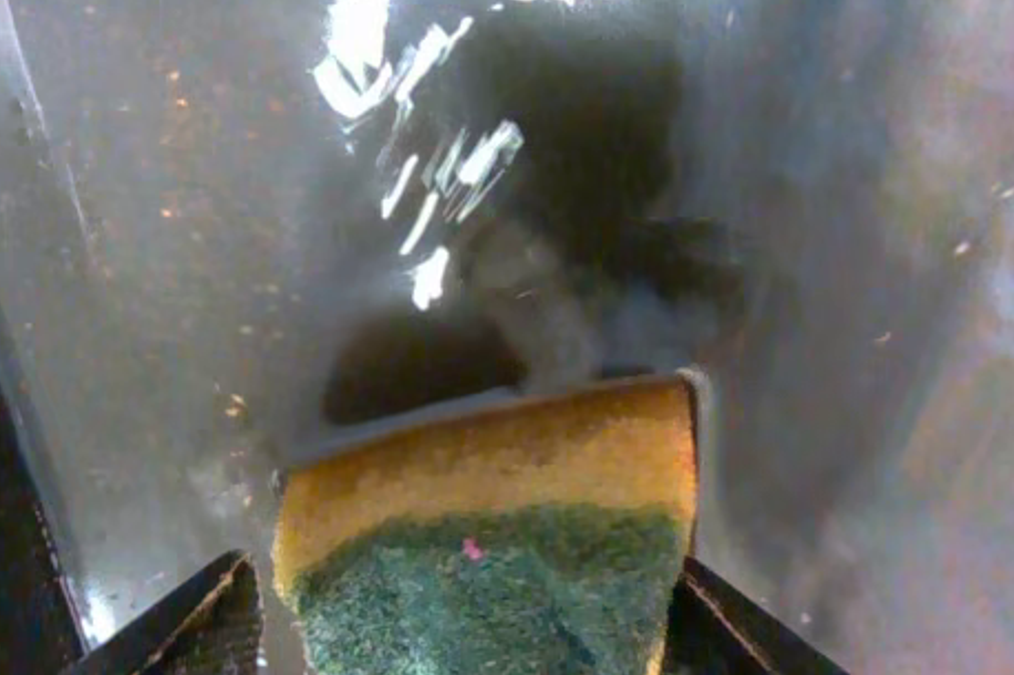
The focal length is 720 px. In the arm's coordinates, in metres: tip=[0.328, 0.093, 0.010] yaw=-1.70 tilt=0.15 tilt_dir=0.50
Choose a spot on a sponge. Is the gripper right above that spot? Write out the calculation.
Sponge: at (483, 538)
Going straight down, the gripper lands at: (452, 592)
Error right in the picture ≈ 0.004 m
Error up in the picture ≈ 0.016 m
Picture right, in the arm's axes = (cos(yaw), sin(yaw)) = (cos(-1.70), sin(-1.70)) = (-0.129, -0.992)
Picture up, in the arm's axes = (-sin(yaw), cos(yaw)) = (0.992, -0.129)
Move = error right × picture right + error up × picture up = 0.004 × (-0.129, -0.992) + 0.016 × (0.992, -0.129) = (0.015, -0.006) m
New position = tip + move = (0.328, 0.093) + (0.015, -0.006) = (0.343, 0.087) m
Length of the move = √(0.015² + (-0.006)²) = 0.016 m
Lined up (within 0.02 m)? 0.016 < 0.02, so yes
